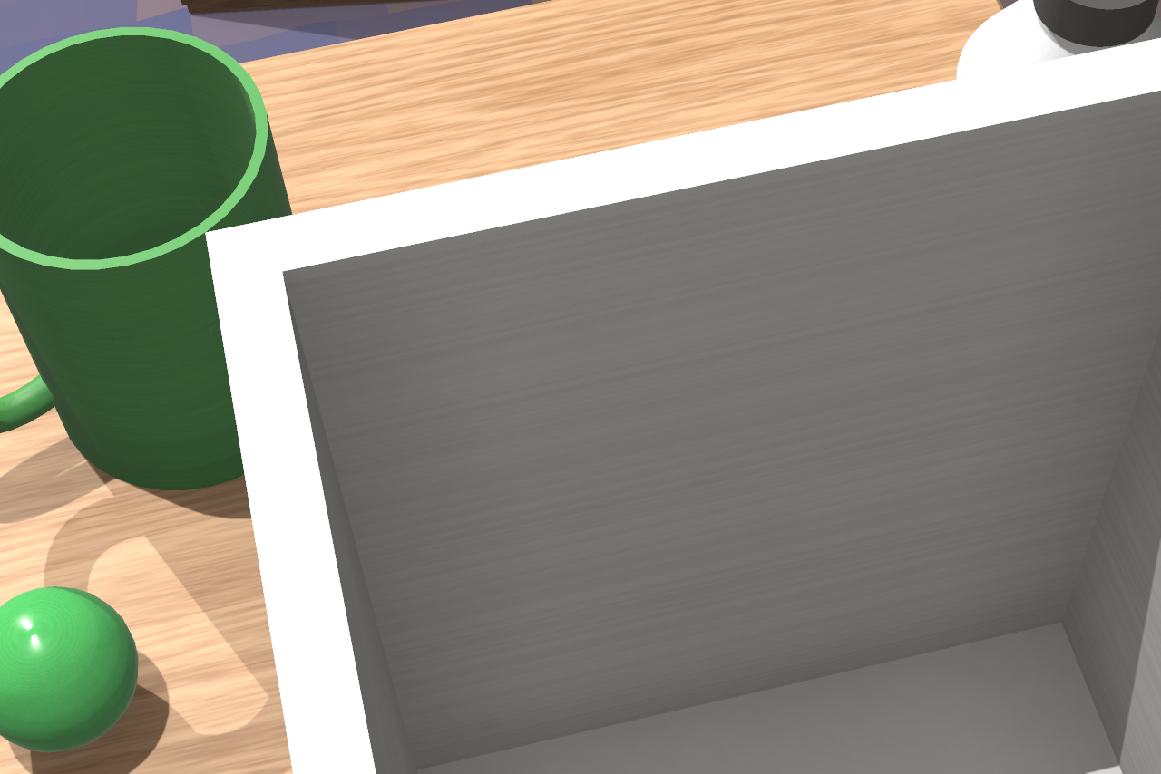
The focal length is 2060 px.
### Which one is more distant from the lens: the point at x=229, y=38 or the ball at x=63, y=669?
point at x=229, y=38

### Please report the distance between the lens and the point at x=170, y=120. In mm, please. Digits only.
573

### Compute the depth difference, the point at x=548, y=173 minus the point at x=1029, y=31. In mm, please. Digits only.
-149

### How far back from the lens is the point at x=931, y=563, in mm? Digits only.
506

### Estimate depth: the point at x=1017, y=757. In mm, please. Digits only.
532

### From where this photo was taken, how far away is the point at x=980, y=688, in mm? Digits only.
543

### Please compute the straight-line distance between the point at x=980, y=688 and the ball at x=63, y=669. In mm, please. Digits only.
237

